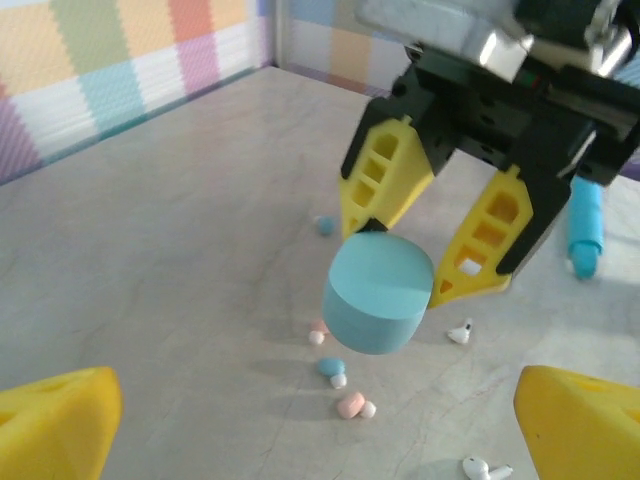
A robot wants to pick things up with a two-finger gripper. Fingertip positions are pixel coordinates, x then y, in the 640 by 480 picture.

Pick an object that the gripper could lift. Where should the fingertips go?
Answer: [[293, 385], [368, 359]]

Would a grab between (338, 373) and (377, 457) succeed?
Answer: No

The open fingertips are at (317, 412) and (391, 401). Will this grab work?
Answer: Yes

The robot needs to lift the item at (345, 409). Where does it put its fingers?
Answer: [[325, 430], [381, 388]]

